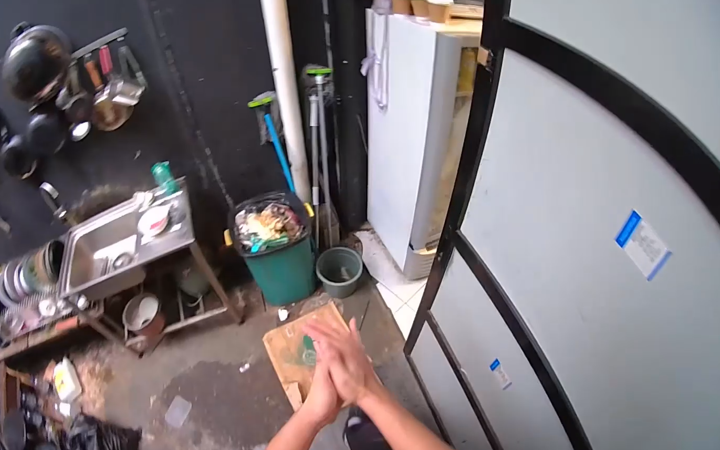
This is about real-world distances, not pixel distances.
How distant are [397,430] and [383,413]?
0.035 meters

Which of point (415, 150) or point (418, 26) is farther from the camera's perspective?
point (415, 150)

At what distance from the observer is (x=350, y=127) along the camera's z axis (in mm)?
1547

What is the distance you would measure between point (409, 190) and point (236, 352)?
1.222 m

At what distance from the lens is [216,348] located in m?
1.551

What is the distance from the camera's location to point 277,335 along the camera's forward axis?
63.98 inches

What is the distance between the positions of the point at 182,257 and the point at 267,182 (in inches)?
23.28

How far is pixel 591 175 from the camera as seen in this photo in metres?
0.451

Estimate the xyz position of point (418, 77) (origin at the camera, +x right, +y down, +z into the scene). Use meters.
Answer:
(0.221, -0.536, 1.078)

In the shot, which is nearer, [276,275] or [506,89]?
[506,89]

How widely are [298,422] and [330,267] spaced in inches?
56.14

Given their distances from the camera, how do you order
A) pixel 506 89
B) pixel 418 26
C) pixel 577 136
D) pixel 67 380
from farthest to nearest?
pixel 67 380
pixel 418 26
pixel 506 89
pixel 577 136

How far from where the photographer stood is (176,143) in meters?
1.297

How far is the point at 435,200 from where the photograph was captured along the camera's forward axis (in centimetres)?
139.3

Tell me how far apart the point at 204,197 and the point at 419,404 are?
59.33 inches

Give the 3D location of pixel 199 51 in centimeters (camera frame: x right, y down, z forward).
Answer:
(-65.4, -75.5, 109.9)

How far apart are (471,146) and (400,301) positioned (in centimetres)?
120.1

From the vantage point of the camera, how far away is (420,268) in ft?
5.505

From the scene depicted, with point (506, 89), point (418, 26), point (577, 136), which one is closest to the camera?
point (577, 136)

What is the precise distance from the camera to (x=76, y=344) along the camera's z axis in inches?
54.06

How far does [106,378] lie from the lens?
132.1cm

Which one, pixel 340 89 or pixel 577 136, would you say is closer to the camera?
pixel 577 136

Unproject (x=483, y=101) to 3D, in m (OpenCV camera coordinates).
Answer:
(0.255, -0.251, 0.586)
